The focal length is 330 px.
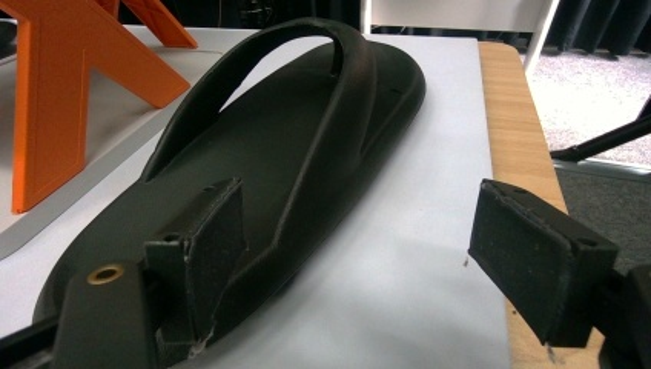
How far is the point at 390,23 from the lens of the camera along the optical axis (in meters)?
1.467

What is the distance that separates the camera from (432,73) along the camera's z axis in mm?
291

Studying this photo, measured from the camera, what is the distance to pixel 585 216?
3.118ft

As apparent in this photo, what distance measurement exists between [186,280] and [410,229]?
119 mm

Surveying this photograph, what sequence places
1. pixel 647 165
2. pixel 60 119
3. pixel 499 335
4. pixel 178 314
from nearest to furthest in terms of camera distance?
pixel 178 314
pixel 499 335
pixel 60 119
pixel 647 165

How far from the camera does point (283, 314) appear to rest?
133mm

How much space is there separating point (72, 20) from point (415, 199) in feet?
0.657

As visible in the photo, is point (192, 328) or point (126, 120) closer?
point (192, 328)

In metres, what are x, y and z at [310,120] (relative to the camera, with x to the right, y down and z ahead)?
(-0.008, -0.040, 0.204)

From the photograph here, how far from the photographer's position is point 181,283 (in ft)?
0.219

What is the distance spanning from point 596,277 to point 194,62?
1.071 ft

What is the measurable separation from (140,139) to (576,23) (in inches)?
80.80

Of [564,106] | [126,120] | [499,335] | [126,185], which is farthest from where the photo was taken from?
[564,106]

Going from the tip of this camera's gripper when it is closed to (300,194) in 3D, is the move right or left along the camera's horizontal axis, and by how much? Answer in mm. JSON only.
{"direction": "left", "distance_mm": 19}

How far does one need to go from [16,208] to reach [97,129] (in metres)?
0.080

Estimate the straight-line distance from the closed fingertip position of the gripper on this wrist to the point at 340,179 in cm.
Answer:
3.8

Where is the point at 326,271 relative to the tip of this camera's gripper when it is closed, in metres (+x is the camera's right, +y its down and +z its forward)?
(-0.008, 0.030, 0.035)

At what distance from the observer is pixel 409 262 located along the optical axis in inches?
5.86

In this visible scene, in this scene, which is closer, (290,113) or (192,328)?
(192,328)

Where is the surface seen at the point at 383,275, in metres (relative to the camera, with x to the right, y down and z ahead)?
(0.026, 0.039, 0.144)

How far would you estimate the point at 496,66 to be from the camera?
33.3 centimetres

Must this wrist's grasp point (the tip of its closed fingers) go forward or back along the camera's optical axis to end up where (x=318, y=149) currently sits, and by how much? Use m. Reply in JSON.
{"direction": "forward", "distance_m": 0.029}

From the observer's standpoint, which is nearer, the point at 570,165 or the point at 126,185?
the point at 126,185

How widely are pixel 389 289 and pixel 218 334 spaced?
0.073 meters

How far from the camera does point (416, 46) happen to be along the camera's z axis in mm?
332

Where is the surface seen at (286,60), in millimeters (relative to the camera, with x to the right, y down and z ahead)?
(-37, -121, 323)

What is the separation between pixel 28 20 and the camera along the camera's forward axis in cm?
15.2
